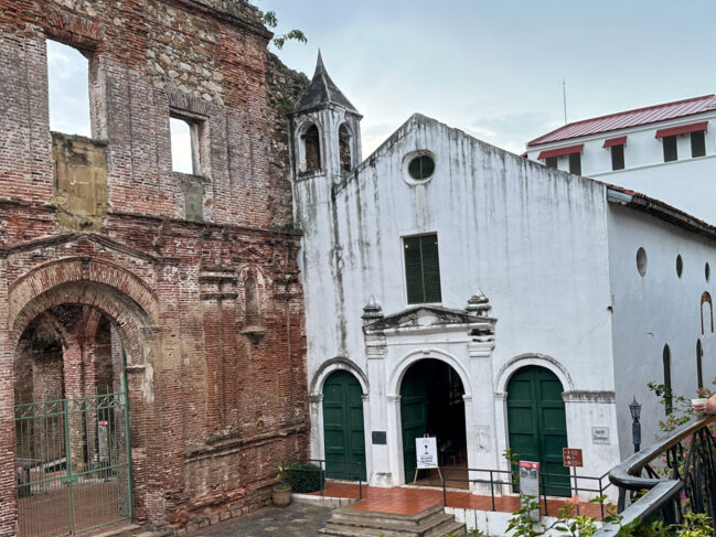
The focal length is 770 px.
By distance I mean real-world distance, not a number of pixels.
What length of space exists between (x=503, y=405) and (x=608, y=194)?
467 cm

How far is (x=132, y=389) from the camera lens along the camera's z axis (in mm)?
14681

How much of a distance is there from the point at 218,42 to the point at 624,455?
38.9ft

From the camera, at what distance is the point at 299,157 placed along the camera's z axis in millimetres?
18106

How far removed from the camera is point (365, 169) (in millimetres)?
17393

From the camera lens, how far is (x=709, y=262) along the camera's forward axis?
70.2 ft

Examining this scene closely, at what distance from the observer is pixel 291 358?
1768 centimetres

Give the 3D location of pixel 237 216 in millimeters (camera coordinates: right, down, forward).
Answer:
(-2568, -1106, 16614)

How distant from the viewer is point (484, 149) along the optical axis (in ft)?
52.1

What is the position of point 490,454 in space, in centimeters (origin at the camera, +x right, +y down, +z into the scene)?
(272, 383, 1557)

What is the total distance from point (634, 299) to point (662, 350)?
205 centimetres

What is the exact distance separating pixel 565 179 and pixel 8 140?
999 cm

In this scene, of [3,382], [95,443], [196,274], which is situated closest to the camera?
[3,382]

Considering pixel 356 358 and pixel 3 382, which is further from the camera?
pixel 356 358

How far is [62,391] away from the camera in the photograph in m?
20.9

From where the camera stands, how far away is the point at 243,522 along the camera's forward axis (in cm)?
1545

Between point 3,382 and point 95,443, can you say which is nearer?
point 3,382

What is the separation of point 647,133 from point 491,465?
1743 centimetres

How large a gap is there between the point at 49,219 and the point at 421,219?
24.4 ft

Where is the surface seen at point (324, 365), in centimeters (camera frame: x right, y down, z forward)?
(-76, 225, 1777)

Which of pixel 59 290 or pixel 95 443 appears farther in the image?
pixel 95 443

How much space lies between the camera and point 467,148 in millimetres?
16054

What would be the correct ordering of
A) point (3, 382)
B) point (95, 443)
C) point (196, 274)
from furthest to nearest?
point (95, 443) > point (196, 274) > point (3, 382)
